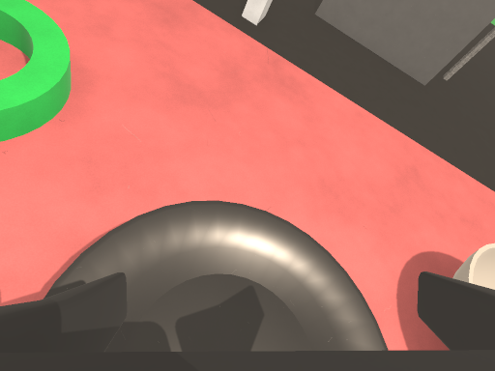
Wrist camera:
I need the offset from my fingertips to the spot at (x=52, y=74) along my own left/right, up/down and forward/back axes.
left: 4.9 inches, up: 3.9 inches, forward: 3.4 inches

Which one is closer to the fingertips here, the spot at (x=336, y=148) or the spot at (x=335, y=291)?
the spot at (x=335, y=291)

